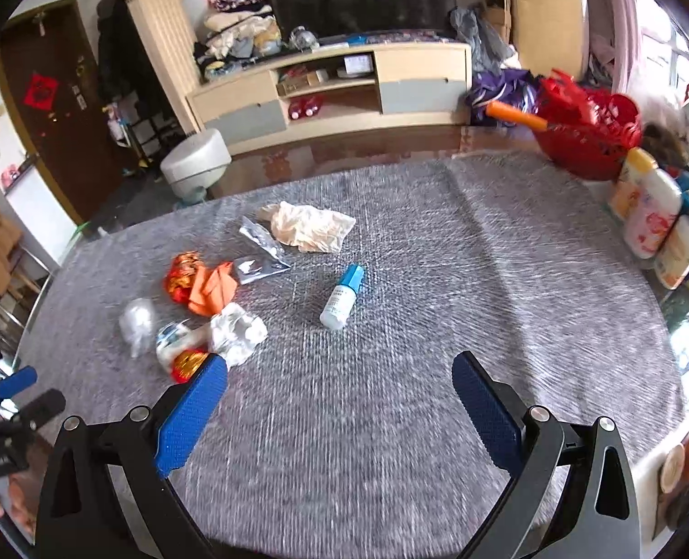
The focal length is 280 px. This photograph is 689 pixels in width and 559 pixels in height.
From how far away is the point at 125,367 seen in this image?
0.715 ft

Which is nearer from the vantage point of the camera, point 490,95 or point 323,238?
point 323,238

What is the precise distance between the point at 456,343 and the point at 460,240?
0.106 metres

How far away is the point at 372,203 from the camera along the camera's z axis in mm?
300

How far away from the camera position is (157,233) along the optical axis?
0.355 metres

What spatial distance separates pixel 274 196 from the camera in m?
0.343

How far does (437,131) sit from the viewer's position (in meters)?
1.237

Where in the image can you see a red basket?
(588,130)

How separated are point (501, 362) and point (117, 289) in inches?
17.66

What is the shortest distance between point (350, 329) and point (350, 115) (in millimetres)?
1373

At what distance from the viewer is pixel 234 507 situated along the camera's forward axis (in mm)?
135

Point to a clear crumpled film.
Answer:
(236,330)

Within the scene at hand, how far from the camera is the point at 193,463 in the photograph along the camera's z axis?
0.157m

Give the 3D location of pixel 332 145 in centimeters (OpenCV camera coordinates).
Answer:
(-5.5, -66.9, 128.6)

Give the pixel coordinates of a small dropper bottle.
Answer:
(342, 298)

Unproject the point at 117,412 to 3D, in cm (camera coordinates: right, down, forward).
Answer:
(-22.5, 13.3, 18.6)

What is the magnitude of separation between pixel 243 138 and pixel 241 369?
58.48 inches

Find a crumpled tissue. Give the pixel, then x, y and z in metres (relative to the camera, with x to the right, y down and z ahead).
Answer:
(308, 228), at (-0.033, -0.048, 0.256)

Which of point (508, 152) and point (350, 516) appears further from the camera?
point (508, 152)

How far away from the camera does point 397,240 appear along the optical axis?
26.2cm

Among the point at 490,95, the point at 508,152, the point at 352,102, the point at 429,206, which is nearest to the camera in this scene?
the point at 429,206
